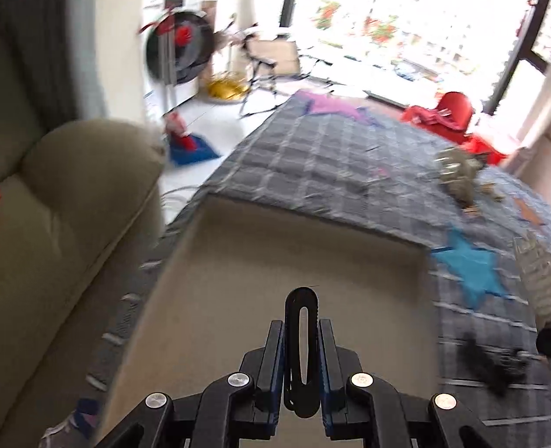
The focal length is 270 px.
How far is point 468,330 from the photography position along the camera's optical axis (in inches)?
7.81

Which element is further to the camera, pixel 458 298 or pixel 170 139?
pixel 170 139

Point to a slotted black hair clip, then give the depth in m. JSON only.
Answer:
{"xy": [302, 299], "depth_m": 0.108}

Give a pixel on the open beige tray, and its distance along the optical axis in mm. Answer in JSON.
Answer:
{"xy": [277, 257], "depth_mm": 230}

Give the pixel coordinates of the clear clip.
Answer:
[548, 283]

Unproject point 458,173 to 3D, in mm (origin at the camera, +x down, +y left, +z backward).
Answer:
(-89, -280, -347)

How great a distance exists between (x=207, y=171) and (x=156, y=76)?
71.0 cm

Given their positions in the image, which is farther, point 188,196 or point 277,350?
point 188,196

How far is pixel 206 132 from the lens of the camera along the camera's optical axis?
1489 mm

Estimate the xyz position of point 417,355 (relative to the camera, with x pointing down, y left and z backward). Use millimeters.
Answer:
(103, -113, -176)

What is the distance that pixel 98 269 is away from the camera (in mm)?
396

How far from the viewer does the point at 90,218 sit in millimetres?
368

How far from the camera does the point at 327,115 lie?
1.578ft

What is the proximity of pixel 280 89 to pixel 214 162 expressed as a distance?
57.8 cm

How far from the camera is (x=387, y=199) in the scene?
0.317m

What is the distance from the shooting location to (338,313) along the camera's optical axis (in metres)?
0.200

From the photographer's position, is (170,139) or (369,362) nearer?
(369,362)

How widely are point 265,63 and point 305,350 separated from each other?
1.438 meters

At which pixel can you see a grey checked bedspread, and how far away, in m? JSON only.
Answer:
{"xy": [342, 169], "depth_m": 0.347}

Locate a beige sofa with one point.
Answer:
(58, 222)

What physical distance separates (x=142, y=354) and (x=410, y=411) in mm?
167

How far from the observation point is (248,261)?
225 millimetres
